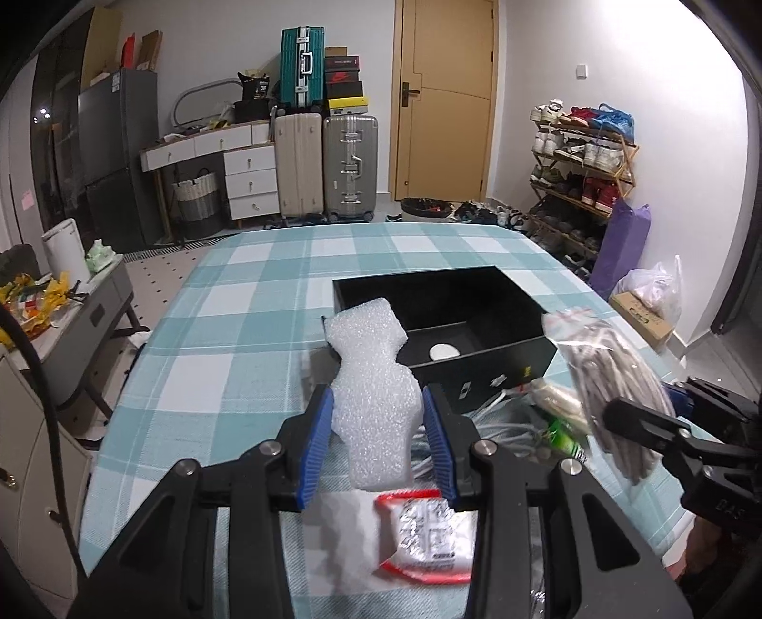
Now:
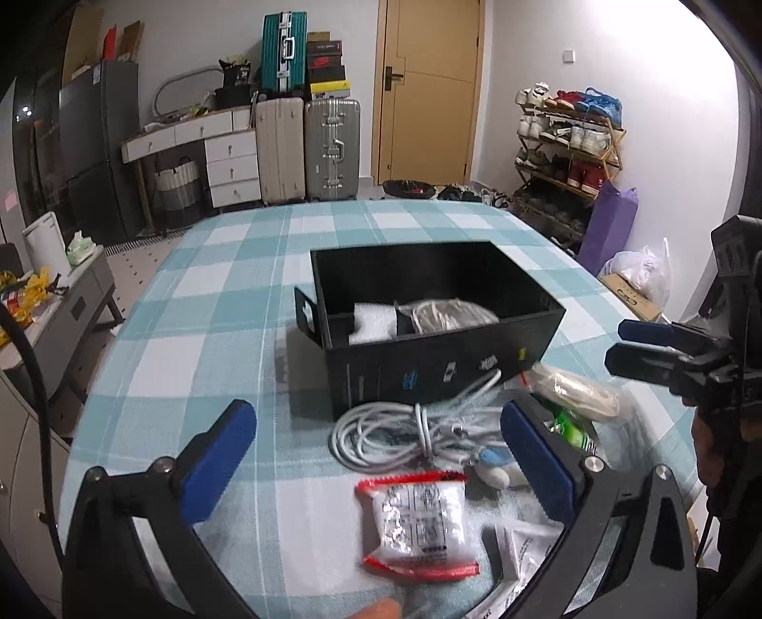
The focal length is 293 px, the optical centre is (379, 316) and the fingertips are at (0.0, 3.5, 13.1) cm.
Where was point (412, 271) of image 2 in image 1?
[430, 297]
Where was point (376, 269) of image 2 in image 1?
[396, 295]
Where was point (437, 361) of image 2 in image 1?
[451, 380]
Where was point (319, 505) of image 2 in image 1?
[341, 517]
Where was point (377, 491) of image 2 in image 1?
[395, 504]
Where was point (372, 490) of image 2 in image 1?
[390, 503]
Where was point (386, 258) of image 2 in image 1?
[406, 285]
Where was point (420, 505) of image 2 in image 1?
[432, 517]
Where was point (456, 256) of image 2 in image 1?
[473, 285]
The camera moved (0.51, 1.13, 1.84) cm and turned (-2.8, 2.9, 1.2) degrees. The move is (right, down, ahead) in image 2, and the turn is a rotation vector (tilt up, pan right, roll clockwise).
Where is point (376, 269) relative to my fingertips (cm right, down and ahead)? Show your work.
In image 1: (396, 295)
Lens distortion: too large to triangulate
Depth ≈ 25.8 cm
Right of the camera = (x − centre x) × depth / focal length = (376 − 379) × 25.8 / 293 = -0.3 cm
Down from the camera = (y − centre y) × depth / focal length = (269 − 316) × 25.8 / 293 = -4.1 cm
From the fingertips = (right, down, depth) − fingertips = (-0.3, -4.1, 25.8) − (0.0, 3.5, 13.1) = (-0.3, -7.6, 12.7) cm
Between the fingers? no
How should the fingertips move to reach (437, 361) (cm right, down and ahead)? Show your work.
In image 1: (451, 380)
Lens distortion: too large to triangulate
Depth ≈ 17.8 cm
Right of the camera = (x − centre x) × depth / focal length = (437 − 379) × 17.8 / 293 = 3.5 cm
Down from the camera = (y − centre y) × depth / focal length = (361 − 316) × 17.8 / 293 = 2.7 cm
From the fingertips = (right, down, depth) − fingertips = (3.5, 2.7, 17.8) − (0.0, 3.5, 13.1) = (3.5, -0.8, 4.7) cm
Between the fingers? no
